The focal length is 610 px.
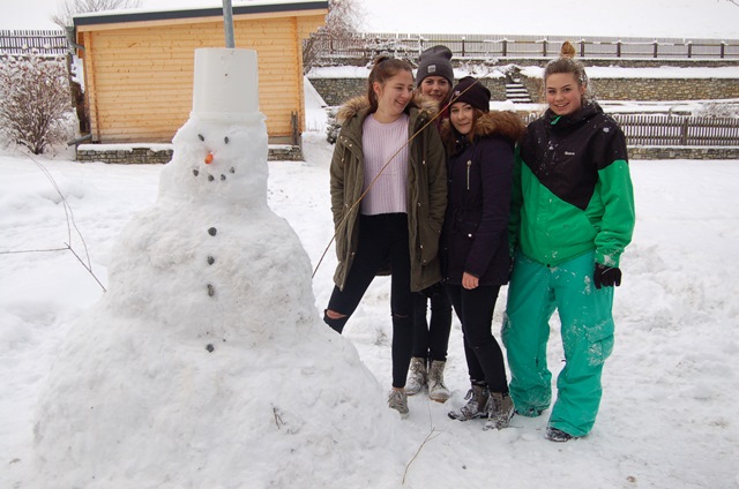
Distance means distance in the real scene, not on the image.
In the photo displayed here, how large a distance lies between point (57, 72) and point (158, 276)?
13681mm

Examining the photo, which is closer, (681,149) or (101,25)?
(101,25)

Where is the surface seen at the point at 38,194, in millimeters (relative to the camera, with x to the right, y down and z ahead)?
(-4278, -650, 7832)

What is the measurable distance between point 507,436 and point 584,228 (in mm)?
1271

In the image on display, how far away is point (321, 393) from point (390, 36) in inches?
1214

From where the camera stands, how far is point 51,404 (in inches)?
95.3

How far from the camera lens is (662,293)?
5527 millimetres

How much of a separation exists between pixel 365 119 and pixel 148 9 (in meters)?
12.1

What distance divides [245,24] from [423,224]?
509 inches

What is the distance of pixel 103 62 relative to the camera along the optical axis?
14281 mm

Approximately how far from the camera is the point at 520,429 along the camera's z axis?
11.9 ft

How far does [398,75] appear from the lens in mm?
3461

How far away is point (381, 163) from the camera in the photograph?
3570mm

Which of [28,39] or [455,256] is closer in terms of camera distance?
[455,256]

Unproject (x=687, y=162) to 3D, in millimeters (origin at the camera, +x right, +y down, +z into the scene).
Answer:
(8781, -2279, 16719)

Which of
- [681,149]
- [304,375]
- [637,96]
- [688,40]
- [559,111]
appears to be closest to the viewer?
[304,375]

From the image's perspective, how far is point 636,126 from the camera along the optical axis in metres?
18.2

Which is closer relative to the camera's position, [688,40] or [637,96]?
[637,96]

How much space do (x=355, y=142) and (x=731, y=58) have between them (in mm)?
35547

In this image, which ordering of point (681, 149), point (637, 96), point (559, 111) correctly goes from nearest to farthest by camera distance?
point (559, 111) → point (681, 149) → point (637, 96)

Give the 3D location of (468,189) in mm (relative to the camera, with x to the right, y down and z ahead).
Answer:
(571, -317, 3504)

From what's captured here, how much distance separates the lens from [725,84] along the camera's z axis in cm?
2811

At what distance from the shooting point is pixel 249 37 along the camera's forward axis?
590 inches
